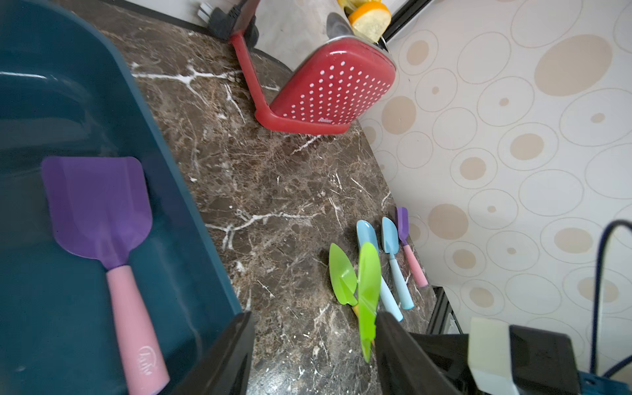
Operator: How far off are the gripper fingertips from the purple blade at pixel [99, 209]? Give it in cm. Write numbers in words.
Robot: twenty-three centimetres
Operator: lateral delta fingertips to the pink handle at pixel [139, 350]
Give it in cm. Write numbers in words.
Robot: left by fourteen centimetres
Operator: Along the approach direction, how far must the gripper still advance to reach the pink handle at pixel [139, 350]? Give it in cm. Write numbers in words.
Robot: four centimetres
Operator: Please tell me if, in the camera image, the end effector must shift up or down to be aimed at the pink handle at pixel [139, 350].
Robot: down
